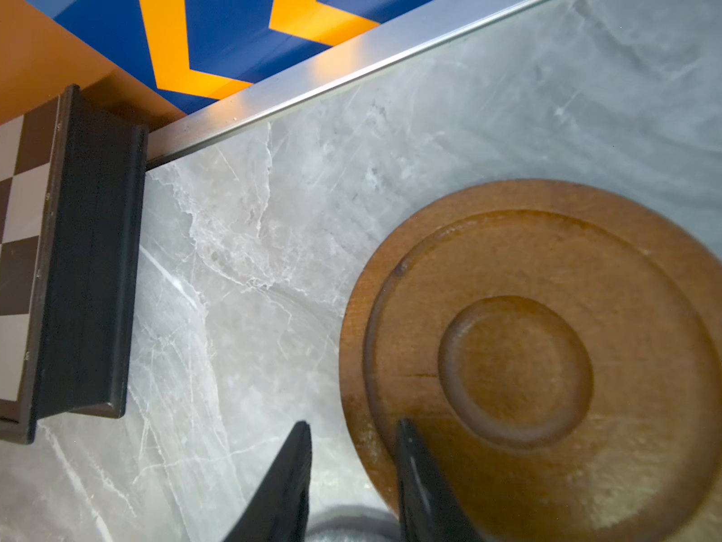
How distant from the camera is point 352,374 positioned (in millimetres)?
109

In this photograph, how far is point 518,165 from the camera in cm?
10.5

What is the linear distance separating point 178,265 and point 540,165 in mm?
169

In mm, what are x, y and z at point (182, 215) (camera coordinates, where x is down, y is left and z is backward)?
(-29, 98, -162)

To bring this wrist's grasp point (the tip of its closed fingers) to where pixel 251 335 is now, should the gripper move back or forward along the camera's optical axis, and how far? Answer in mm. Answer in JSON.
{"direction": "forward", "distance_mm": 41}

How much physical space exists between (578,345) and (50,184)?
0.754ft

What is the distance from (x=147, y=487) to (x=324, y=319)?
12.3cm

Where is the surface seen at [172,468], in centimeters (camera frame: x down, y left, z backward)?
(8.7, 9.0, -14.4)

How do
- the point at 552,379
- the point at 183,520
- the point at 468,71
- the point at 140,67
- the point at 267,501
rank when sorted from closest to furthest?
the point at 267,501
the point at 552,379
the point at 468,71
the point at 183,520
the point at 140,67

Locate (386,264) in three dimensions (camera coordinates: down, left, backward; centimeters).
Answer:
(-0.2, -0.9, -10.9)

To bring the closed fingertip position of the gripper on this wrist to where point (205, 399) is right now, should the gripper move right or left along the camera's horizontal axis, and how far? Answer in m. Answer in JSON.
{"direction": "left", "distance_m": 0.069}

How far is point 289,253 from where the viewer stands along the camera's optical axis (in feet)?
0.442

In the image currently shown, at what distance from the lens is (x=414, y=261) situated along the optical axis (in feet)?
0.349

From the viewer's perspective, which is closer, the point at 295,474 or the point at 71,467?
the point at 295,474

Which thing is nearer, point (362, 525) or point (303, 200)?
point (362, 525)

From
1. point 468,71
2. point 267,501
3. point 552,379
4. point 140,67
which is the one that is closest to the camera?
point 267,501

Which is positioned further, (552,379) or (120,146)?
(120,146)

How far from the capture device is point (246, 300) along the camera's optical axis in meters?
0.140

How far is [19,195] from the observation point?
0.154 metres

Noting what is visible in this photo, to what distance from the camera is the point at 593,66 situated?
0.100 metres

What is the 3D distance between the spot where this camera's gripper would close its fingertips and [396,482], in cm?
2.2

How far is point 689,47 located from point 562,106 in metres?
0.034

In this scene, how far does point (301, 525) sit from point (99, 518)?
15.4cm

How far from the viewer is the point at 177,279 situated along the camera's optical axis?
0.157 meters

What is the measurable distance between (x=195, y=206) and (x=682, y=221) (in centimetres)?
19.4

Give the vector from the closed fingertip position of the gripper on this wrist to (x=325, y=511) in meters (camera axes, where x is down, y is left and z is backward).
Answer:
(0.036, 0.009, -0.020)

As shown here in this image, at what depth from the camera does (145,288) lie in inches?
6.51
